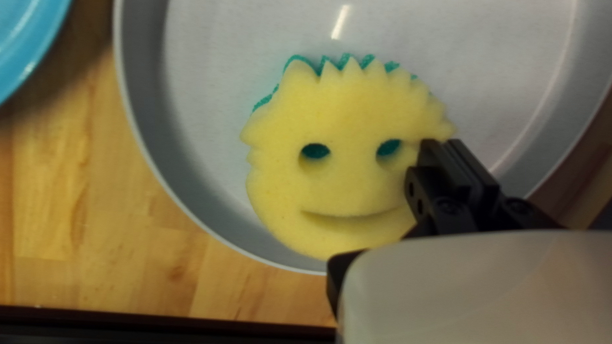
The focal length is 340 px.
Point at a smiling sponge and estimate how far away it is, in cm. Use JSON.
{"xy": [345, 121], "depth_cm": 14.4}
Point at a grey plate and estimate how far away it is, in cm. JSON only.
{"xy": [210, 83], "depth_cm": 16.8}
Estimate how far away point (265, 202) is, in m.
0.157
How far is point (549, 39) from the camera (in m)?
0.188
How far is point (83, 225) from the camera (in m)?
0.195
